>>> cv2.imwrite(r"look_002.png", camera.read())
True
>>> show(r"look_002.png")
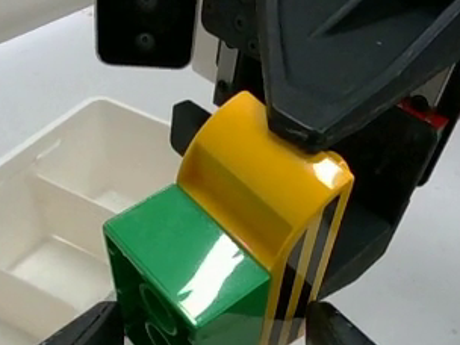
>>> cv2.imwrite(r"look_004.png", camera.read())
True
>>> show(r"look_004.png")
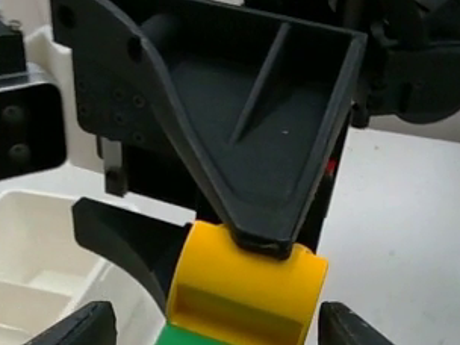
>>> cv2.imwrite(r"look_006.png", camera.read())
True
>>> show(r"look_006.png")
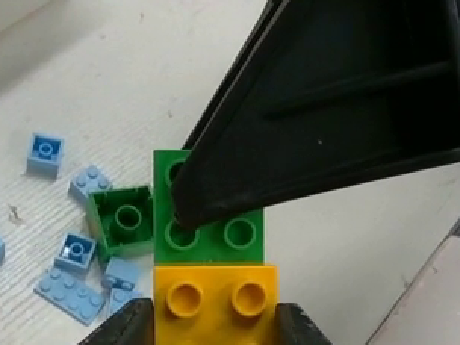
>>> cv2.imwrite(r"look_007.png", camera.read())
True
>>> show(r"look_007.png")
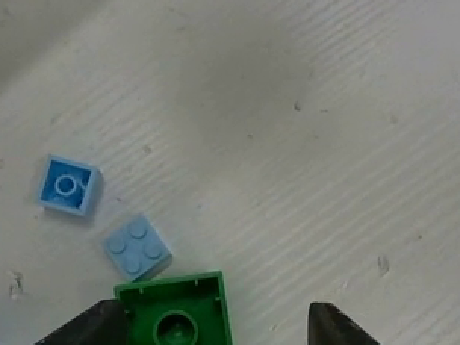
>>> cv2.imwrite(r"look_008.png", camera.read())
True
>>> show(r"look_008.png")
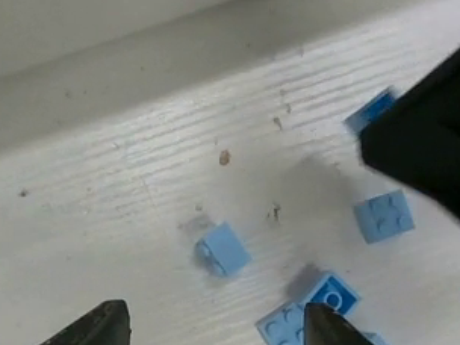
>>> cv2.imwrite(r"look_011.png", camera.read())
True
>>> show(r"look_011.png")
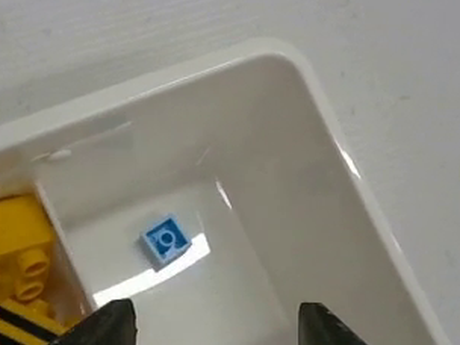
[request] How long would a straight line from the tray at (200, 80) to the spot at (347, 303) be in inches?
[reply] 3.7
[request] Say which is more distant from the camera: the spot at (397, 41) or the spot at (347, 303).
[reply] spot at (397, 41)
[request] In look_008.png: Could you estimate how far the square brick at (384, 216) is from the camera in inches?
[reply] 8.5
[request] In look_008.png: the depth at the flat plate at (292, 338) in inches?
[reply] 8.0
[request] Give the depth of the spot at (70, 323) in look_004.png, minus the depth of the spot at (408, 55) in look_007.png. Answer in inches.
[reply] -3.5
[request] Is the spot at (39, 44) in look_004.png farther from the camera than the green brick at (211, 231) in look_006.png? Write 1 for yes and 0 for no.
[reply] 1
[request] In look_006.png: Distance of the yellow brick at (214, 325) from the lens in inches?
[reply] 5.8
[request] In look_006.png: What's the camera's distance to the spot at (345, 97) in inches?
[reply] 6.2
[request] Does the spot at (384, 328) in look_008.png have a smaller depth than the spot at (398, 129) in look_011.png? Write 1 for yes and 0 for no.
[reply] 1
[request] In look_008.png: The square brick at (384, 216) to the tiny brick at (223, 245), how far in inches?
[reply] 2.5
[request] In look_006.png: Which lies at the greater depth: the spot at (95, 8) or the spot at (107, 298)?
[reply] spot at (95, 8)
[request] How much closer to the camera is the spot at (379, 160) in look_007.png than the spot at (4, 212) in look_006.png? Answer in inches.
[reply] 3.7
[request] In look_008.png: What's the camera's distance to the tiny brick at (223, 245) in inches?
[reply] 7.6
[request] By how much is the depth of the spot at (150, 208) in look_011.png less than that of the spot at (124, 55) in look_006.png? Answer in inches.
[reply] 4.3
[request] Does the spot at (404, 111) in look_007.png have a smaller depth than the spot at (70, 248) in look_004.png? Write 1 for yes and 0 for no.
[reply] 1
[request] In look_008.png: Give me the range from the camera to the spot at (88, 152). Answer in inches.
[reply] 8.2
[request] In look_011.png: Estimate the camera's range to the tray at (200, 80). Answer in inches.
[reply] 7.2
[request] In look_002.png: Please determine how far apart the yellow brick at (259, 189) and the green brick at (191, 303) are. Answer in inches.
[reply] 1.0
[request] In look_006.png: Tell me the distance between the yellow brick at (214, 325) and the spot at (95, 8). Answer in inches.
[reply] 11.0
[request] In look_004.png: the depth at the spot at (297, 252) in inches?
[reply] 5.2
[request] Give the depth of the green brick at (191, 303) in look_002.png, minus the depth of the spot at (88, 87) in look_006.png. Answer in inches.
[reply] -9.5
